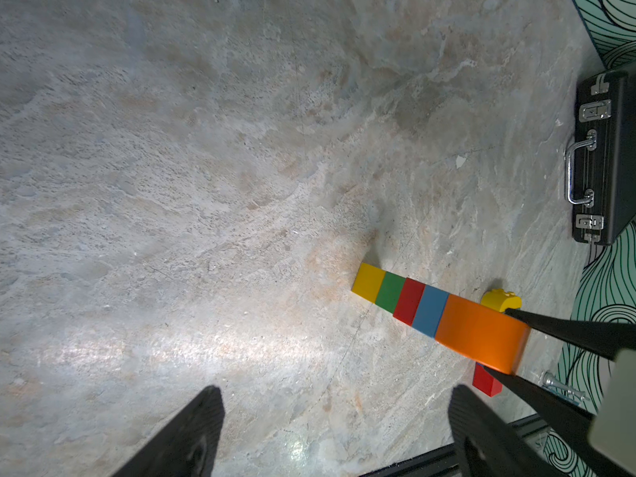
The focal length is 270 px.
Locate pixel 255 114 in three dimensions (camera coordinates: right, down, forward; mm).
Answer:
(-48, -91, 217)

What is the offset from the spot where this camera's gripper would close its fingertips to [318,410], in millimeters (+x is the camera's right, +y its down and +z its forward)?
(-5, 120, 191)

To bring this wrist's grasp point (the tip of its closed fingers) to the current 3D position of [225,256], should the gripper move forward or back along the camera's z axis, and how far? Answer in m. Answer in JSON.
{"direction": "forward", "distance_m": 0.126}

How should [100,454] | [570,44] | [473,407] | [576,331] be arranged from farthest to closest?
[570,44], [100,454], [576,331], [473,407]

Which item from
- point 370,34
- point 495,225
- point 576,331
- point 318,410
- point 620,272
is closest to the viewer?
point 576,331

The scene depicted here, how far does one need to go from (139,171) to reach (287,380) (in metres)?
0.207

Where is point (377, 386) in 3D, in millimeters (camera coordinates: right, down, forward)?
(75, 172, 323)

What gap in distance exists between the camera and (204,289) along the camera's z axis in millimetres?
216

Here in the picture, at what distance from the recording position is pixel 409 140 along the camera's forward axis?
0.964 ft

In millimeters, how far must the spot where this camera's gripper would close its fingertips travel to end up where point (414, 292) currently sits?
128

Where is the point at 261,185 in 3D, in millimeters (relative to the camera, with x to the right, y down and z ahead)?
(-46, -40, 226)

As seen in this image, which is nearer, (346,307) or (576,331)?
(576,331)

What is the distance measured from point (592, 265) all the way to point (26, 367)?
99.9cm

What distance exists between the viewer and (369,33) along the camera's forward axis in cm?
25.3

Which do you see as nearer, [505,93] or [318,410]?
[318,410]

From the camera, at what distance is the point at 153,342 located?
205mm

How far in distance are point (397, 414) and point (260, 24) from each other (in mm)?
426

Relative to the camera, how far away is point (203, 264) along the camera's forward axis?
21.3 cm

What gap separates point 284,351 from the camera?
0.839 feet

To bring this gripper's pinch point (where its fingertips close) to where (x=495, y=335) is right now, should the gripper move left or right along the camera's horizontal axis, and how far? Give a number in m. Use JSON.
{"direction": "right", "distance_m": 0.104}

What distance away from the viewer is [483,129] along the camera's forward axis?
1.154 feet

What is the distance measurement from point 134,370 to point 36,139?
14.9 cm

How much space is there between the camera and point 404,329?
332 mm

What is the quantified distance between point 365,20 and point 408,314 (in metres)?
0.250

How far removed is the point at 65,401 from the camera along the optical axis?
7.30 inches

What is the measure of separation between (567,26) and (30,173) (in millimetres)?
688

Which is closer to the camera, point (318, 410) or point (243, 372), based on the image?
point (243, 372)
